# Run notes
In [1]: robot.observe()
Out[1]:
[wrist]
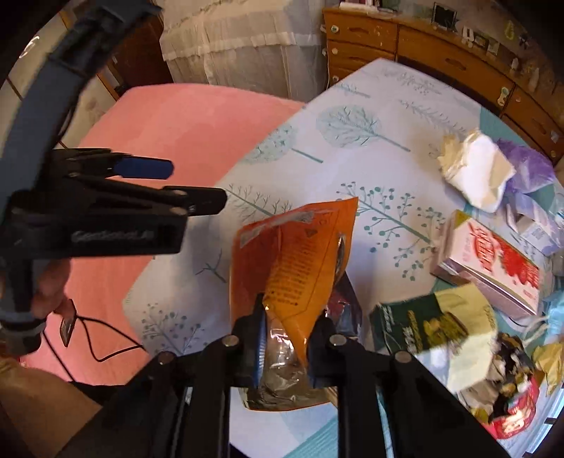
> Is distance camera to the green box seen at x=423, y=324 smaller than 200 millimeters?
Yes
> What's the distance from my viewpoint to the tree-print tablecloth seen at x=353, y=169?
205 millimeters
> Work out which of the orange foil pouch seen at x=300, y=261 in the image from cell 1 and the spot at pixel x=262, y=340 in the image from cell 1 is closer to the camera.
The spot at pixel x=262, y=340 in the image from cell 1
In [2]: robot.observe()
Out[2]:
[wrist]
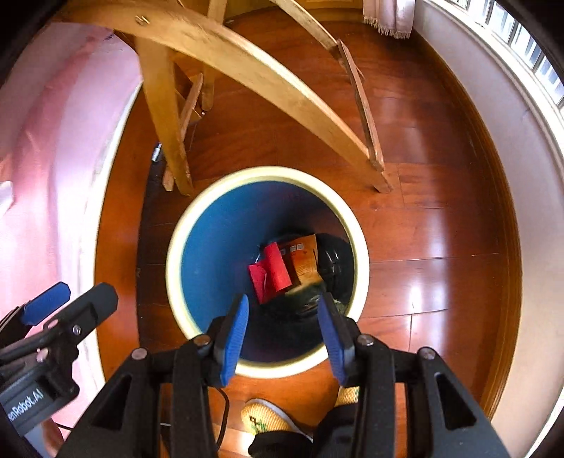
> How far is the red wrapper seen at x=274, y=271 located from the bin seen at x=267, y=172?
199 millimeters
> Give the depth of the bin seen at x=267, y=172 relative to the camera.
246 millimeters
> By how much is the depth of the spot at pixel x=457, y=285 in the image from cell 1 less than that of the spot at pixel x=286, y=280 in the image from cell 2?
251 millimeters
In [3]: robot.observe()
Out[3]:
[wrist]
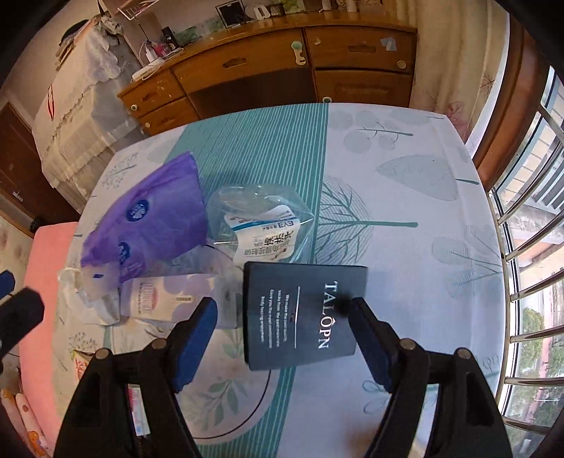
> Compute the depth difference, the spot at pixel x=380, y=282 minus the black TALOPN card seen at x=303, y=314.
31 millimeters
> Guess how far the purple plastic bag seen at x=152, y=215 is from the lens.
163 millimeters
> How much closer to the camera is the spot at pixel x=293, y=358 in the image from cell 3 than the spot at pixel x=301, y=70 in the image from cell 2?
431 millimeters
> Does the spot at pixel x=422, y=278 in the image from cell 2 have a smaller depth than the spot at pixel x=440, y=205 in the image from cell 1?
No
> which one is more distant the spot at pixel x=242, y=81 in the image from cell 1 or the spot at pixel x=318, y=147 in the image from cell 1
The spot at pixel x=242, y=81 in the image from cell 1
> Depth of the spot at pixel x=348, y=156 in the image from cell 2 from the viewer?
312 millimeters
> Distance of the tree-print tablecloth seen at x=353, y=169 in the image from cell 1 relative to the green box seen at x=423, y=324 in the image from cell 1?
161 millimeters
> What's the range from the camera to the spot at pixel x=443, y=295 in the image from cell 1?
116 millimeters
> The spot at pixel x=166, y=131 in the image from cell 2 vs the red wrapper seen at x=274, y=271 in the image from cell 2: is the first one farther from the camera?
No
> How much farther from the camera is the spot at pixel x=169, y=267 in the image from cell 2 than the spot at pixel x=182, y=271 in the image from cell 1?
50 millimeters
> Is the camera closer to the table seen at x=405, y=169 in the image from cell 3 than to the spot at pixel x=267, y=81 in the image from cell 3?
Yes
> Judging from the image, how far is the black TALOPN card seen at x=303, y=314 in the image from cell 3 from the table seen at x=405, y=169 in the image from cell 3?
165 millimeters
